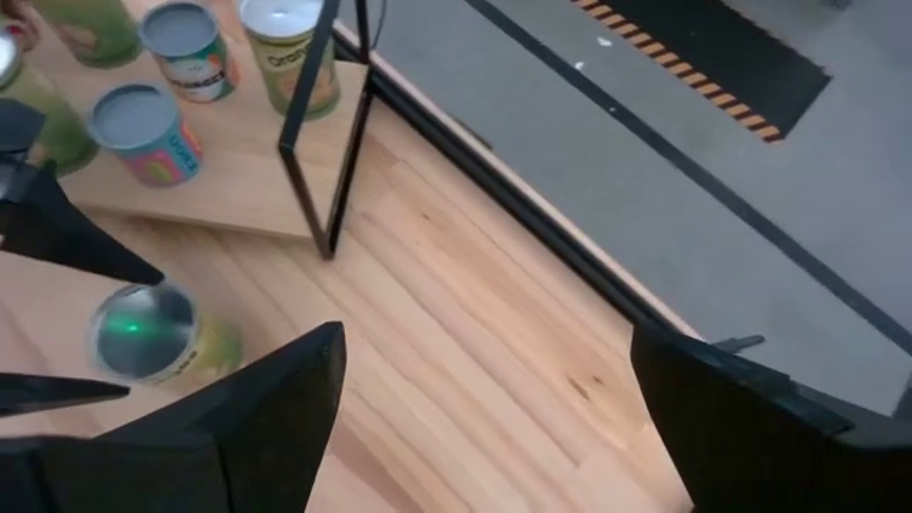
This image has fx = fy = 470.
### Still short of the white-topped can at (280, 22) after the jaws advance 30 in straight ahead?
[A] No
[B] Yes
[A]

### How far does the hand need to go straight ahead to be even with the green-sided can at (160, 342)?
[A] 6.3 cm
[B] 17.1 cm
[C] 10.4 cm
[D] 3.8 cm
[B]

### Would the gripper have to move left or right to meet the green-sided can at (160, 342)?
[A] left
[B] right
[A]

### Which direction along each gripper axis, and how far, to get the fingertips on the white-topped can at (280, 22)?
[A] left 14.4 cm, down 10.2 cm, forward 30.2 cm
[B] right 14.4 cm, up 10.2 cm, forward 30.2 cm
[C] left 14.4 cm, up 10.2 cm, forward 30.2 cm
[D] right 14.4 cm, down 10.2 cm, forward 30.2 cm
[C]

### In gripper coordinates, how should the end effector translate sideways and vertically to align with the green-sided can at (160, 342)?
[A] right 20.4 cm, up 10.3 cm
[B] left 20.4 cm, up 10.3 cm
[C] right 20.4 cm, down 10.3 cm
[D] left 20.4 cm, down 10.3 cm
[D]

